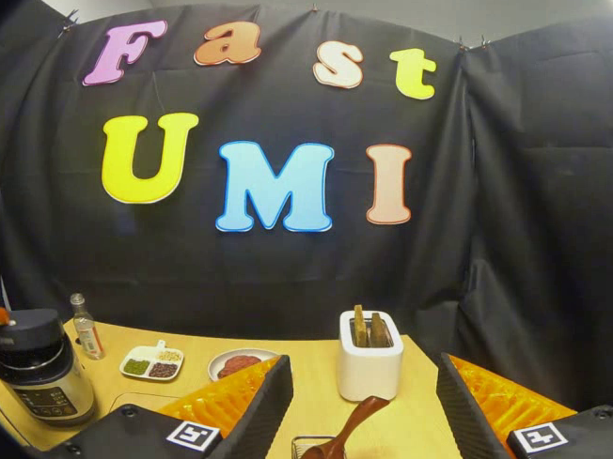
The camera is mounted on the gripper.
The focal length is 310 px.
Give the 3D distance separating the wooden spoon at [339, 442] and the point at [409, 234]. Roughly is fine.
About 85 cm.
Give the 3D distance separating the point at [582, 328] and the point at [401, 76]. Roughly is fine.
About 118 cm.
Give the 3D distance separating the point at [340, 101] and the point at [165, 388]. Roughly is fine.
About 108 cm.
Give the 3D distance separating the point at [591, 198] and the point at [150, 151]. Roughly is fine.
About 129 cm.
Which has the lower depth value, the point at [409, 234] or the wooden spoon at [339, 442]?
The wooden spoon at [339, 442].
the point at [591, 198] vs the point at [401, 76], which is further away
The point at [401, 76].
